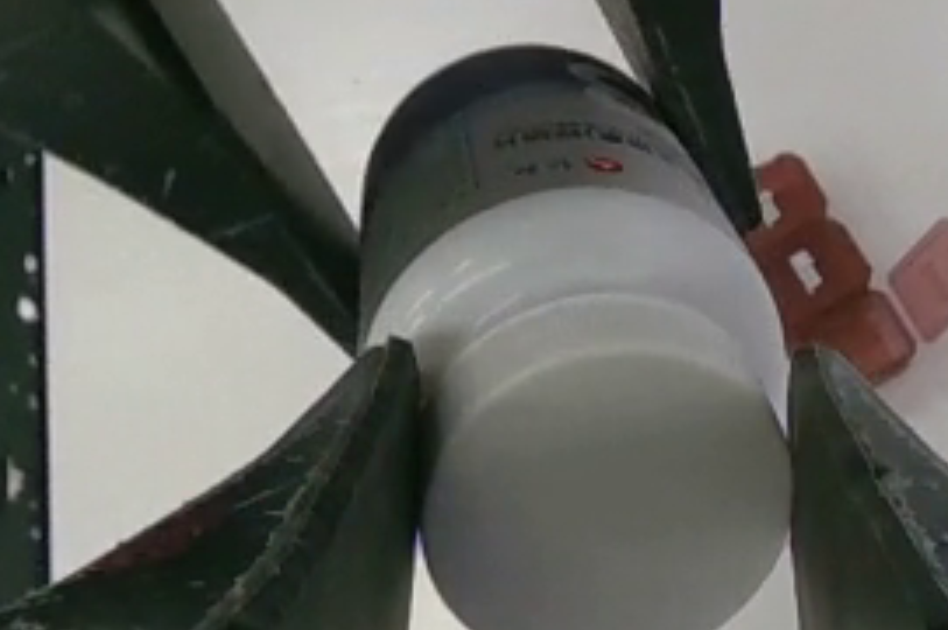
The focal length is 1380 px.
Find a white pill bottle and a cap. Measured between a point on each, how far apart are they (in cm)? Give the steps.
White pill bottle: at (554, 257), depth ≈ 14.7 cm
Cap: at (606, 495), depth ≈ 13.8 cm
Gap in the image plane ≈ 2.4 cm
Depth gap = 14.7 - 13.8 = 0.9 cm
Distance = √(gap in the image plane² + depth gap²) = √(2.4² + 0.9²) = 2.6 cm
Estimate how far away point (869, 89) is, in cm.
51.6
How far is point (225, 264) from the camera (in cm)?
51.2
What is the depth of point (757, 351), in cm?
15.0
